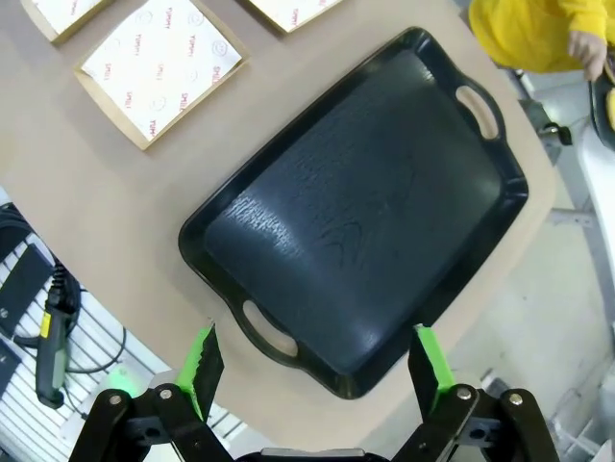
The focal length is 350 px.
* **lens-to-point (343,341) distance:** 40 cm.
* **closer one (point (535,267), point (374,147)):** Point (374,147).
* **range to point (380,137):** 38 cm.
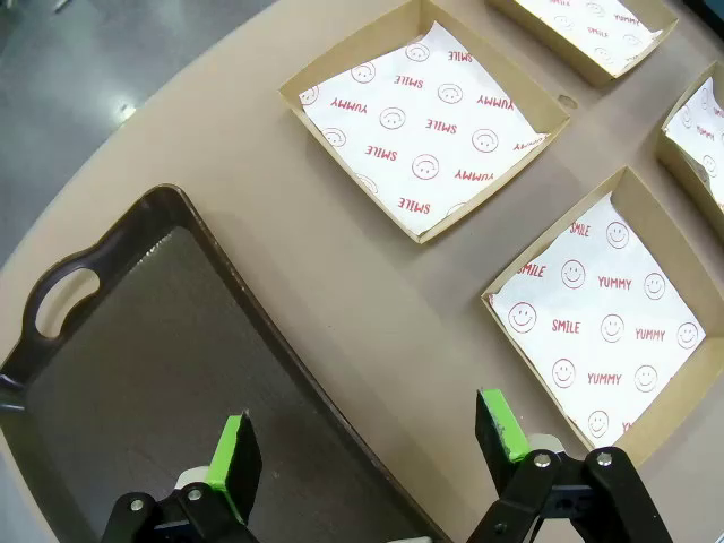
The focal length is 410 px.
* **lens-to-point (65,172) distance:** 108 cm.
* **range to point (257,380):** 25 cm.
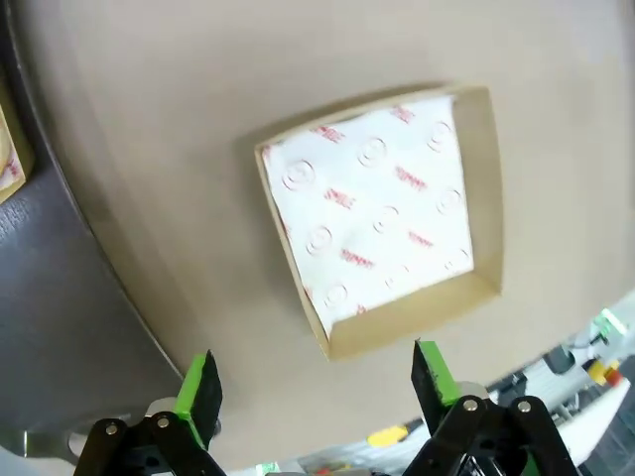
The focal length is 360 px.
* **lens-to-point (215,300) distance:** 22 cm.
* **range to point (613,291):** 31 cm.
